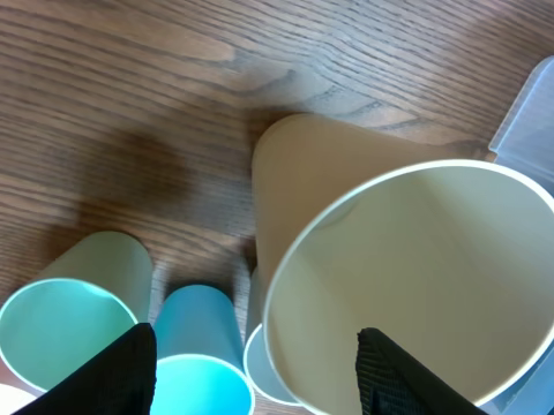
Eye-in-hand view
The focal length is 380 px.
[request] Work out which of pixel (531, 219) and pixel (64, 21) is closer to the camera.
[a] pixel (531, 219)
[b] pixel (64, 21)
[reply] [a] pixel (531, 219)
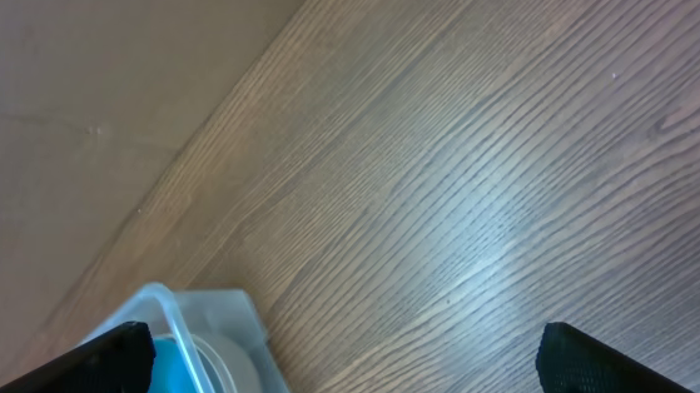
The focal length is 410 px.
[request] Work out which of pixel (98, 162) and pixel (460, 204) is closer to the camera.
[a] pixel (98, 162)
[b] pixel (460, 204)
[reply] [b] pixel (460, 204)
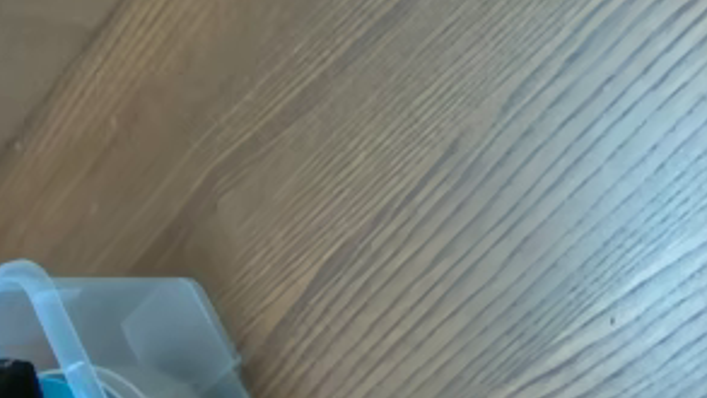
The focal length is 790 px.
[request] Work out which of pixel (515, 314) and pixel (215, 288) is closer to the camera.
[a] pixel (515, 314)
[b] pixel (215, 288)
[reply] [a] pixel (515, 314)
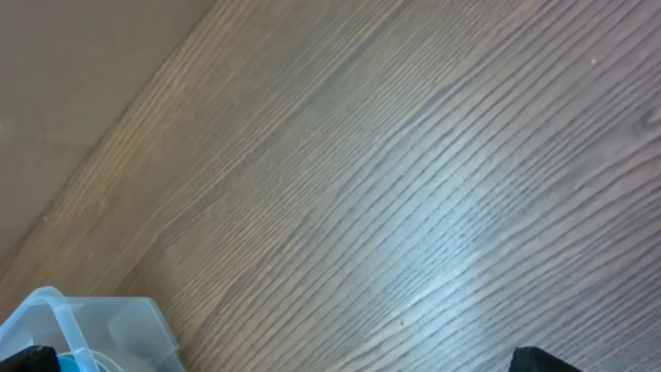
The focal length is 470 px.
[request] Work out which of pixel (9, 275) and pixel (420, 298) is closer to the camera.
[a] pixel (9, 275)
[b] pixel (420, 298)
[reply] [b] pixel (420, 298)
